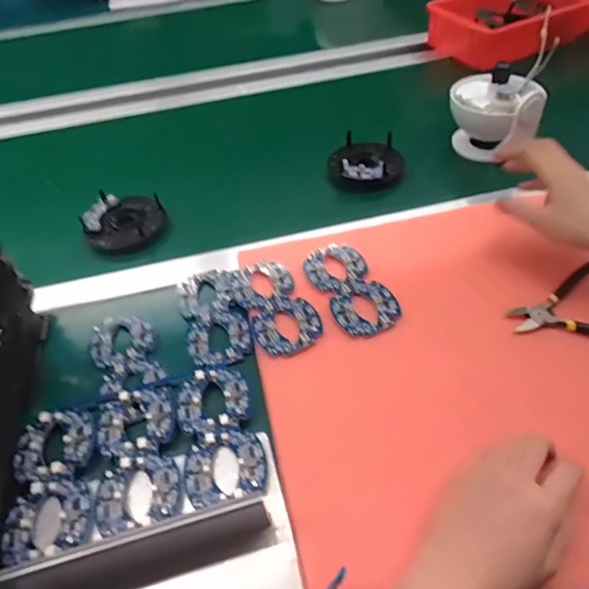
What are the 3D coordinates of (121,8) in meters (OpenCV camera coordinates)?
(-0.470, -0.778, 1.285)

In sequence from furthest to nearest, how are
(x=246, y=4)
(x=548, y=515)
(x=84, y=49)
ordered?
(x=84, y=49)
(x=246, y=4)
(x=548, y=515)

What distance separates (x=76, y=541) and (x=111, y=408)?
10.9cm

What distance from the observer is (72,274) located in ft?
3.486

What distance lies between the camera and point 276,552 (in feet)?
1.135

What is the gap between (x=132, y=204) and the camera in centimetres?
63.3

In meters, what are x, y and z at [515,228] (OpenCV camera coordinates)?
(0.231, -0.069, 0.493)

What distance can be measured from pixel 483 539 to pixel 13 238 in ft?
3.390

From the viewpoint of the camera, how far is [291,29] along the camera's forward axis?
4.072 feet

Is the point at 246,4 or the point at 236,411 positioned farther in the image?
the point at 246,4

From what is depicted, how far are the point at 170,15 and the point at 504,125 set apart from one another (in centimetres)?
100.7

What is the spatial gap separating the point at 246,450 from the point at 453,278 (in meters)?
0.341

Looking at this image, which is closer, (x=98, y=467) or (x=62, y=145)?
(x=98, y=467)

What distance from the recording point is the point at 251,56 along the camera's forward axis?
1.298m

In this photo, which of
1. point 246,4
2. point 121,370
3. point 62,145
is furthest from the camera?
point 246,4

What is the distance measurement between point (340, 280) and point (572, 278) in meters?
0.234

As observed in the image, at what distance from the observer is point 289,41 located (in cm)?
126.2

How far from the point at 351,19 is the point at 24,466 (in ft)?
4.270

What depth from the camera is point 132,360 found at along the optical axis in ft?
1.530

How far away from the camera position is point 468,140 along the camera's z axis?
677mm

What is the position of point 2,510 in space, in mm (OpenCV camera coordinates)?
(-229, 169, 369)

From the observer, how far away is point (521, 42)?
28.79 inches

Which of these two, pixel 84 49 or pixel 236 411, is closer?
pixel 236 411
